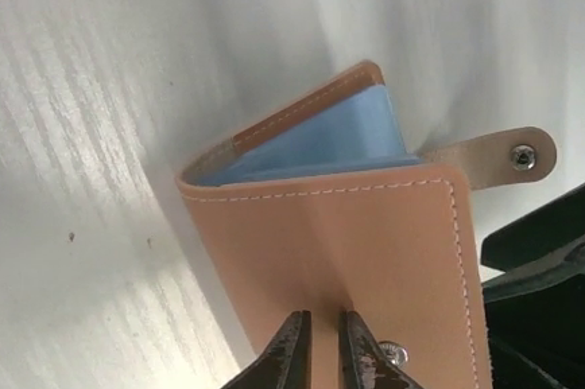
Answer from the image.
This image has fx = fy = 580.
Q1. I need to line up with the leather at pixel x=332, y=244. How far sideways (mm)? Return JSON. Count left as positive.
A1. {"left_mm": -2}

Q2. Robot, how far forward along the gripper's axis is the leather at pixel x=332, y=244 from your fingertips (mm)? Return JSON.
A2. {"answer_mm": 8}

